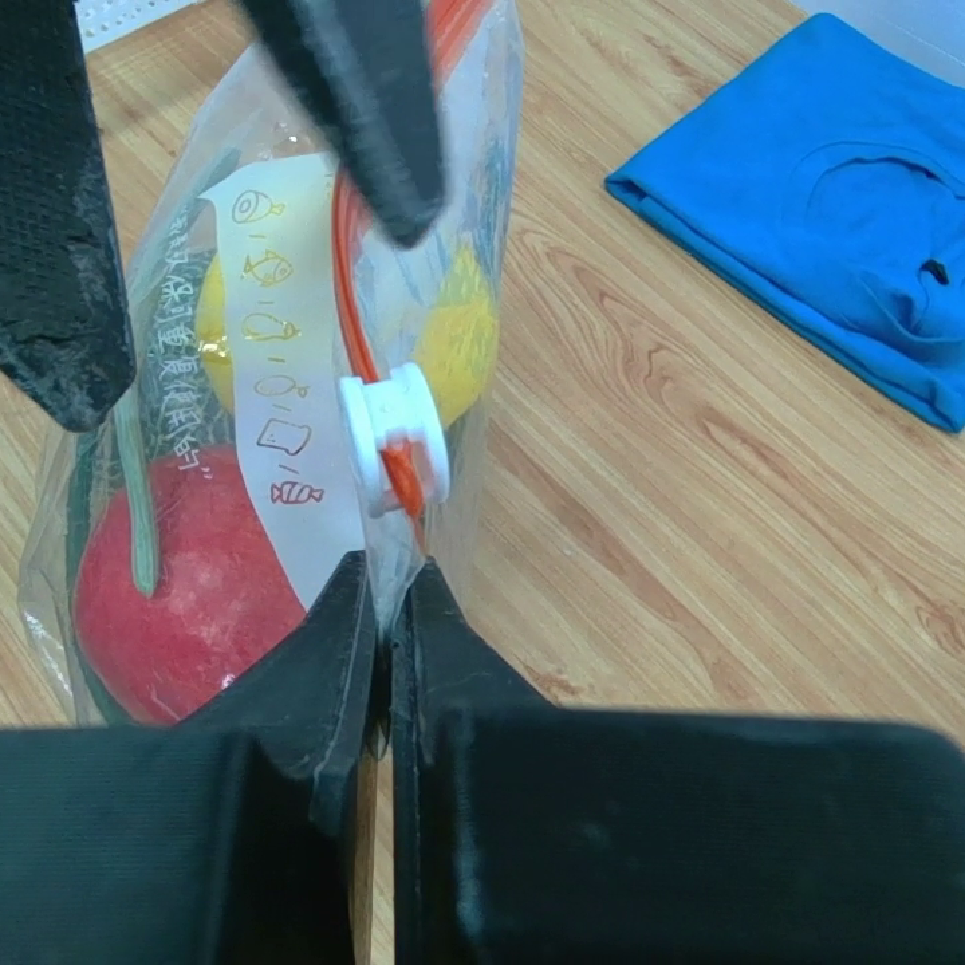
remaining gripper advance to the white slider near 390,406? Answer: 0.021 m
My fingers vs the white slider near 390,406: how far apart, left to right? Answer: right: 0.002 m
